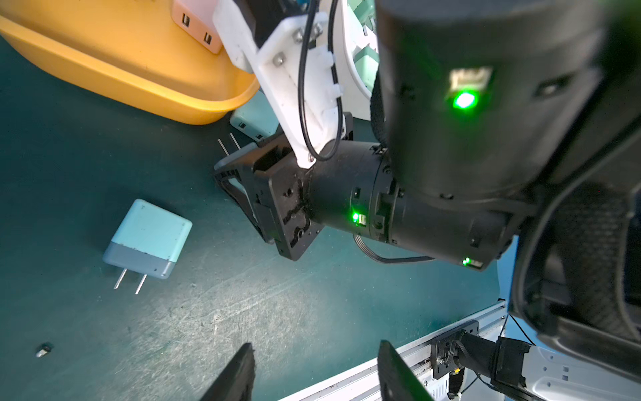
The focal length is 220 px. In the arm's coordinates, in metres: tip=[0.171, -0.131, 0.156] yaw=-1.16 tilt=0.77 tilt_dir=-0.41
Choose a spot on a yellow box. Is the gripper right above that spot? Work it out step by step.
Yellow box: pixel (114, 46)
Spot straight below the gripper: (228, 275)
Gap right in the picture ≈ -0.082 m
Gap up in the picture ≈ 0.169 m
Picture right, in the arm's axes = (cos(yaw), sin(yaw)) = (cos(-1.16), sin(-1.16)) = (0.399, -0.917)
Picture up, in the arm's axes = (-sin(yaw), cos(yaw)) = (0.917, 0.399)
Move = gap right · picture right + gap up · picture up = -0.082 · (0.399, -0.917) + 0.169 · (0.917, 0.399) = (0.122, 0.143) m
New position = tip + move = (0.171, -0.131) + (0.122, 0.143) = (0.293, 0.012) m
Length of the move = √(0.122² + 0.143²) = 0.188 m
Lined up (within 0.02 m)? 0.188 ≥ 0.02, so no
